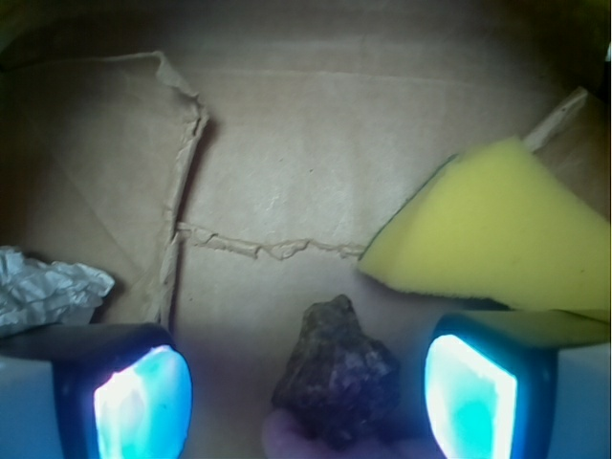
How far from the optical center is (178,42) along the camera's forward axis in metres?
0.107

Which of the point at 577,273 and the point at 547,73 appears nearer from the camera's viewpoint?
the point at 577,273

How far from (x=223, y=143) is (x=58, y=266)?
0.065 metres

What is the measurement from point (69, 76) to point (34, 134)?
0.98 inches

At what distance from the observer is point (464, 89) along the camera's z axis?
0.104 metres

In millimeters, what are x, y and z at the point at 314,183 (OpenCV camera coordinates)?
(8, -17, 105)

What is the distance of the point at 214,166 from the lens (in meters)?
0.106

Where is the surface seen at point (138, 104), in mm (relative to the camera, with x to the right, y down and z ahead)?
(-51, -44, 104)

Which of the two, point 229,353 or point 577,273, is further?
point 229,353

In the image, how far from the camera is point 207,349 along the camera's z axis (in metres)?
0.103

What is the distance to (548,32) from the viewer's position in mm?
98

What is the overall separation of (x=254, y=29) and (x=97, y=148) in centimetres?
6.9

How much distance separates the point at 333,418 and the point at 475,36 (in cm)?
12.9

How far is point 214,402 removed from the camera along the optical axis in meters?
0.102

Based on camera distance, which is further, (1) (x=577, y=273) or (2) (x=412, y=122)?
(2) (x=412, y=122)

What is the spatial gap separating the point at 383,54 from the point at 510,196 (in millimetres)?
67

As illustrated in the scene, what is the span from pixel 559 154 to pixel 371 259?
0.077 metres

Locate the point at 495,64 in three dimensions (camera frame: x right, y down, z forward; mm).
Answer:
(72, -59, 103)

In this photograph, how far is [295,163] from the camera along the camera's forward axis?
106 millimetres

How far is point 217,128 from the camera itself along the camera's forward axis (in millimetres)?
107

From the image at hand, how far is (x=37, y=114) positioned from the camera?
0.356 feet
